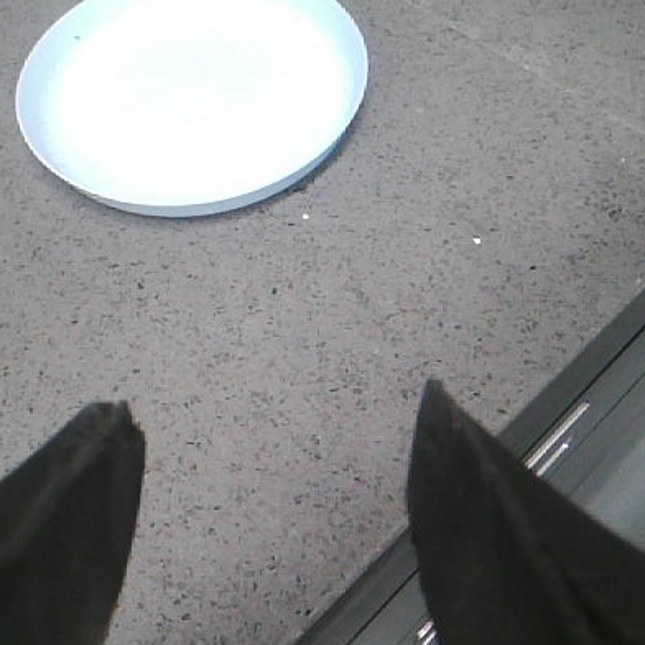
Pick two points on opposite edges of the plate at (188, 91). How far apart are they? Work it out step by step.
True size ~ 18.0 cm
Edges: (16, 110), (366, 71)
Size in the image = sqrt((366 - 16)**2 + (110 - 71)**2) = 352 px
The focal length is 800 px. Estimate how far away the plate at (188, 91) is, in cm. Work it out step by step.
Depth = focal length * true size / size in the image = 800 * 18.0 / 352 = 40.9 cm
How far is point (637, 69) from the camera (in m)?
0.424
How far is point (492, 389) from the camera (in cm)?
32.6
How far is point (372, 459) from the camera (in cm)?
31.3
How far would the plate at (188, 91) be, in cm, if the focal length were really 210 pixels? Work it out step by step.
Depth = focal length * true size / size in the image = 210 * 18.0 / 352 = 10.7 cm
